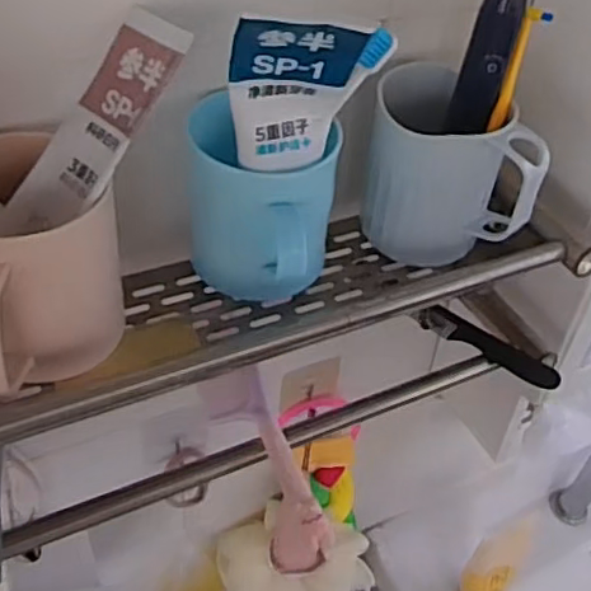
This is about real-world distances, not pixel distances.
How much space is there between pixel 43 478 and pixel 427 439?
481 millimetres

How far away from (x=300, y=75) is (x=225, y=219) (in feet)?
0.32

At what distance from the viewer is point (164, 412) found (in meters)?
0.64

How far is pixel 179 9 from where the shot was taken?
1.470ft

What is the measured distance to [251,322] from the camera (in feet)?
1.50

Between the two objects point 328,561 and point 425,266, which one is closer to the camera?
point 425,266

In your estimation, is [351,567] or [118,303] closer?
[118,303]

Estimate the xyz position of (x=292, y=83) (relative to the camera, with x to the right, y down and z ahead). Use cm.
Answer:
(-0.1, -10.4, 37.7)

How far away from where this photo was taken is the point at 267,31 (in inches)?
13.33

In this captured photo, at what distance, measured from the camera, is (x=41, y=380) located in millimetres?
409

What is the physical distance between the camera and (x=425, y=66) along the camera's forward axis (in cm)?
48.4

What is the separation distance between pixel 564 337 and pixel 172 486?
30.4 centimetres

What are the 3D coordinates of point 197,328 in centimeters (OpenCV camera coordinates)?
(-5.6, 1.9, 45.0)

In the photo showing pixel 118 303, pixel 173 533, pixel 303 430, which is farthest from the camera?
pixel 173 533

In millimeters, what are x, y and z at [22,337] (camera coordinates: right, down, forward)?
(-133, 20, 384)

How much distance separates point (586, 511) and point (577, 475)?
0.08 meters

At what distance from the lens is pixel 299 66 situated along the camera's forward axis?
0.36 metres

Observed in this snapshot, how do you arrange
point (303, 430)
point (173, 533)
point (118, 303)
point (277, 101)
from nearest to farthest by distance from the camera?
point (277, 101) → point (118, 303) → point (303, 430) → point (173, 533)

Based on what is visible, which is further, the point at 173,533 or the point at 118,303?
the point at 173,533

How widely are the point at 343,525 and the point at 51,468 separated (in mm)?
329

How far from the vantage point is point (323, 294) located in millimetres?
479

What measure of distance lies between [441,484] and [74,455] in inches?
19.05

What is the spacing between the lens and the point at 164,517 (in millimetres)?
694
